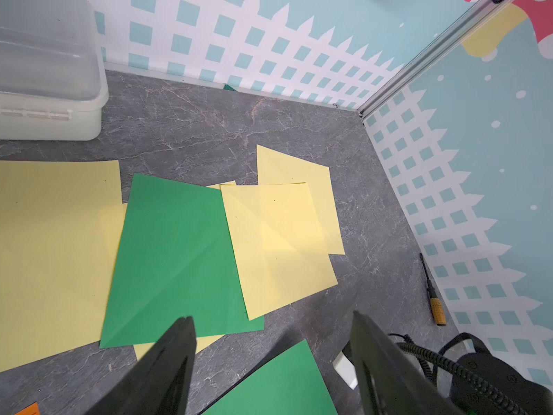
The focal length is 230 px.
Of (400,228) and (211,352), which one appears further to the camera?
(400,228)

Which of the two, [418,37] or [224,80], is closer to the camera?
[224,80]

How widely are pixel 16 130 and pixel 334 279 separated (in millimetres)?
466

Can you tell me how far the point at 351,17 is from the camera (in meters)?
0.45

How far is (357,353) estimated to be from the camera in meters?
0.09

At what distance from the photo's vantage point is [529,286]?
54.0 centimetres

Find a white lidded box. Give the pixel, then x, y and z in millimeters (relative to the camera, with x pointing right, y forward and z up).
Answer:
(13, 72), at (-215, 180, 103)

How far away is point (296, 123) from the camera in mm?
534

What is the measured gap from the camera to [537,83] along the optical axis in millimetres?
491

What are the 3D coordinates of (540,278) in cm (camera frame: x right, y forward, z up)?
(57.6, 52.6, -14.6)

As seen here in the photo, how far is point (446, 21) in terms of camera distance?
0.55 metres

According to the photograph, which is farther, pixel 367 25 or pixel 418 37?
pixel 418 37

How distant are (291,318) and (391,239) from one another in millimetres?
347

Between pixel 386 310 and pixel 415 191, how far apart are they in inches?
14.95

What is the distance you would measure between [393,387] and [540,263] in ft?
2.33

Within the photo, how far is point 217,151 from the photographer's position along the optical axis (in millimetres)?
388

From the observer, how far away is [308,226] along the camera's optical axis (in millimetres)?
442

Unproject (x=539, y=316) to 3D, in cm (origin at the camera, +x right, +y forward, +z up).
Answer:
(58.1, 53.5, -22.6)
